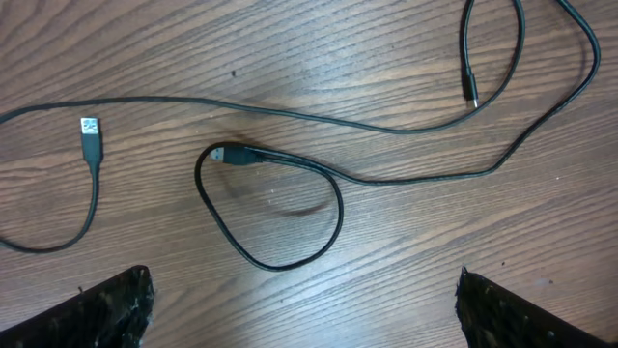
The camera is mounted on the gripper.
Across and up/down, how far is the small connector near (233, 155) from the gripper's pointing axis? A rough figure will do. Left by 69 mm, then down by 36 mm.
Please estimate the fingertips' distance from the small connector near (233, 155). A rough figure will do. 204 mm.
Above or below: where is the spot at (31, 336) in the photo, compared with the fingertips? Below.
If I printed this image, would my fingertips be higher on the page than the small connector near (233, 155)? No.
